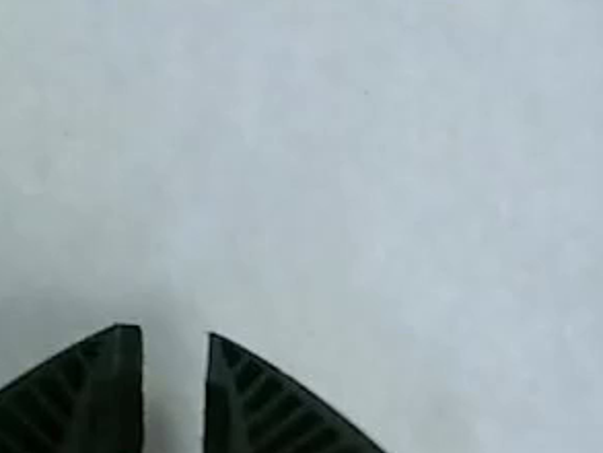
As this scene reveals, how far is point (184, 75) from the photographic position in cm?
18.0

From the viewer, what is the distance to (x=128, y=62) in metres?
0.18

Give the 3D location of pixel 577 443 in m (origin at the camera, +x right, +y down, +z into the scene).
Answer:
(0.055, 0.044, 0.194)

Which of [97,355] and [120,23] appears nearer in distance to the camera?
[97,355]

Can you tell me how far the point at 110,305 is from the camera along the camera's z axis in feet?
0.57

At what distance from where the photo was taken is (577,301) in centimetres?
19.6

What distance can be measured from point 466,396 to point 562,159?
53 millimetres

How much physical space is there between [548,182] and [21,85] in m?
0.11

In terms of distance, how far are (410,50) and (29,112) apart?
0.08m

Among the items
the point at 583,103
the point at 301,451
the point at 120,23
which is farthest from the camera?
the point at 583,103

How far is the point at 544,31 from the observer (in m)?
0.20

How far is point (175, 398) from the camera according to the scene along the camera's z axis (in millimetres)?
175

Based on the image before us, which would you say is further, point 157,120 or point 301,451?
point 157,120

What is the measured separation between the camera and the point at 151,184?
0.18 meters

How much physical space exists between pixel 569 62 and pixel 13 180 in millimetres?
116

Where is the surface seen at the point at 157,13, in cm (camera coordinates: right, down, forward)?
(-2.8, -4.2, 17.9)

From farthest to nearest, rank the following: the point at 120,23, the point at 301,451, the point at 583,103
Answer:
the point at 583,103
the point at 120,23
the point at 301,451

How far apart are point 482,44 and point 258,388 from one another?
0.336ft

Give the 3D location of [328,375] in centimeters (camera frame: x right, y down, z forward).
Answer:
(0.5, 2.9, 18.3)

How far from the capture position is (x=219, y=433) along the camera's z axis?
0.12m

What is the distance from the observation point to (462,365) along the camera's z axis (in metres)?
0.19

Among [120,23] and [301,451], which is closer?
[301,451]

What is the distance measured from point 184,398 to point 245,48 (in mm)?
69
